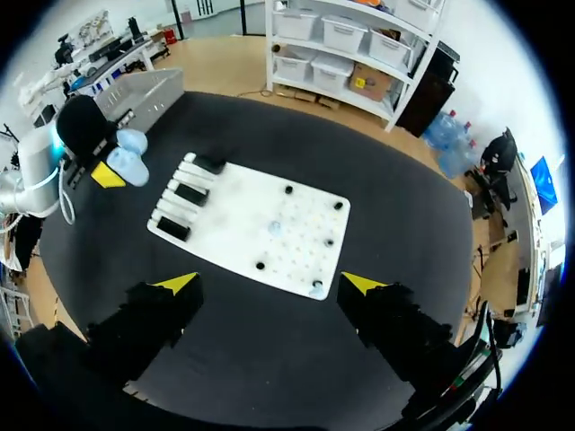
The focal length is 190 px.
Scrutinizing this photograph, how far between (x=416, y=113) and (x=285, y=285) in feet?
5.823

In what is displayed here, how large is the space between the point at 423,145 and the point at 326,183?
1.774 metres

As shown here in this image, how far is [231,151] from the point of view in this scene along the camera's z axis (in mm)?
326

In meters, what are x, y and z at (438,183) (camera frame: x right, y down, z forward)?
(0.368, -0.059, 0.310)

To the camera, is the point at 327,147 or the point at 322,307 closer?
the point at 322,307

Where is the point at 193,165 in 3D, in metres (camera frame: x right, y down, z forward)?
(-0.145, -0.077, 0.305)

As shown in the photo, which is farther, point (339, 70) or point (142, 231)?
point (339, 70)

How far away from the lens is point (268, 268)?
246 millimetres

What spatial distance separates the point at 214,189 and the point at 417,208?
1.198 ft

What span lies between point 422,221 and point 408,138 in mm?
1579

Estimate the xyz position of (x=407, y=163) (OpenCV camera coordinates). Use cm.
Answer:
(27.8, -9.7, 32.6)

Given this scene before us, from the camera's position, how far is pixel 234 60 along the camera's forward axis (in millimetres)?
1815

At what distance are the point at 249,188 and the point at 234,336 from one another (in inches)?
8.69

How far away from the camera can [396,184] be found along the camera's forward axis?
1.001 feet

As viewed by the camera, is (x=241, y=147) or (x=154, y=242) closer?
(x=154, y=242)

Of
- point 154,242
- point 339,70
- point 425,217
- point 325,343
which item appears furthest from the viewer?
point 339,70

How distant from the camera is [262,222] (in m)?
0.271

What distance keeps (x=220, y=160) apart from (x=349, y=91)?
5.213 ft

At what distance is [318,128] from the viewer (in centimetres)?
35.1

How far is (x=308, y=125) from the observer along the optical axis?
0.355 meters

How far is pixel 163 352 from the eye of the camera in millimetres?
192

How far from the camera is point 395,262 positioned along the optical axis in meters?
0.252

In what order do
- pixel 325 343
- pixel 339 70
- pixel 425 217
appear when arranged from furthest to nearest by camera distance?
pixel 339 70, pixel 425 217, pixel 325 343
